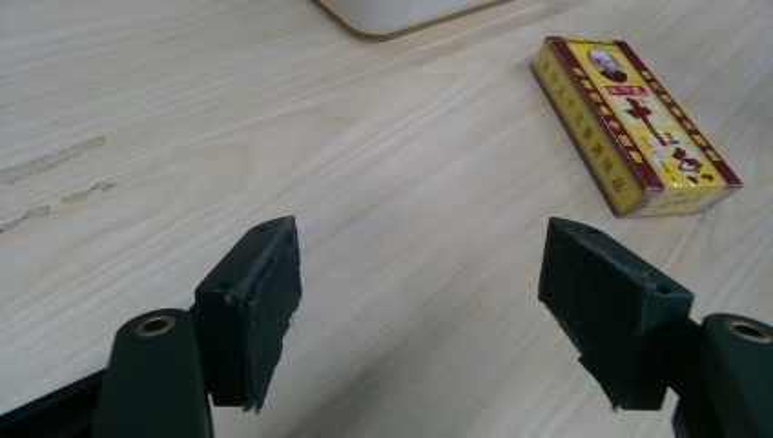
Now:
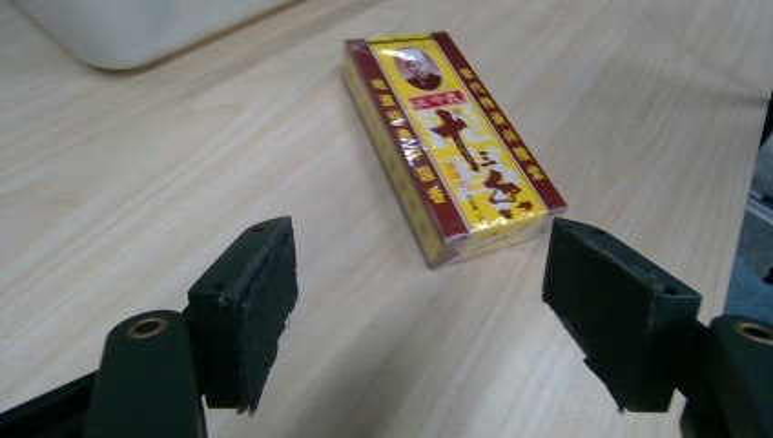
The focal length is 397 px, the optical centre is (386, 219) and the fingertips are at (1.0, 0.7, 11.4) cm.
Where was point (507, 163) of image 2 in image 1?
[688, 144]
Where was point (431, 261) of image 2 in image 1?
[620, 211]
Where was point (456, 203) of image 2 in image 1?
[652, 165]
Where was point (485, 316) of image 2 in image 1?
[663, 261]
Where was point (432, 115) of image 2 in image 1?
[624, 101]
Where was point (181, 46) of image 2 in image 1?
[417, 23]
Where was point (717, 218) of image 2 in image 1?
out of view
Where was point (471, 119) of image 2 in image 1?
[654, 108]
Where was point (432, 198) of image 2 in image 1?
[633, 158]
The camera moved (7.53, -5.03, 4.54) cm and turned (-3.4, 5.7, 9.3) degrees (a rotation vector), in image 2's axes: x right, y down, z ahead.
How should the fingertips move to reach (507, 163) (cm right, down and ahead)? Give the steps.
Same point in image 1: (688, 144)
Lens distortion: small
Without the rotation = (688, 144) rotated by (3.4, -5.7, -9.3) degrees = (617, 82)
Parallax in x = 617 - 507 = 110 px
Pixels from centre = 617 - 386 = 231 px
Depth = (focal length · move right - pixels from centre · move ahead) / parallax = (397 · 7.53 - 231 · 4.54) / 110 = (2989.41 - 1048.74) / 110 = 1940.67 / 110 = 17.6 cm
Right of the camera = (x - centre x) · depth / focal length = (507 - 386) · 17.6 / 397 = 5.4 cm
Down from the camera = (y - centre y) · depth / focal length = (163 - 219) · 17.6 / 397 = -2.5 cm
Offset = (right, down, depth) - fingertips = (5.4, -2.5, 17.6) - (1.0, 0.7, 11.4) = (4.4, -3.2, 6.2) cm
Between the fingers? no
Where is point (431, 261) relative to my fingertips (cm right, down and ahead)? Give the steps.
Same point in image 1: (620, 211)
Lens distortion: small
Without the rotation = (620, 211) rotated by (3.4, -5.7, -9.3) degrees = (565, 156)
Parallax in x = 565 - 431 = 134 px
Pixels from centre = 565 - 386 = 179 px
Depth = (focal length · move right - pixels from centre · move ahead) / parallax = (397 · 7.53 - 179 · 4.54) / 134 = (2989.41 - 812.66) / 134 = 2176.75 / 134 = 16.2 cm
Right of the camera = (x - centre x) · depth / focal length = (431 - 386) · 16.2 / 397 = 1.8 cm
Down from the camera = (y - centre y) · depth / focal length = (261 - 219) · 16.2 / 397 = 1.7 cm
Offset = (right, down, depth) - fingertips = (1.8, 1.7, 16.2) - (1.0, 0.7, 11.4) = (0.8, 1.0, 4.8) cm
Between the fingers? no
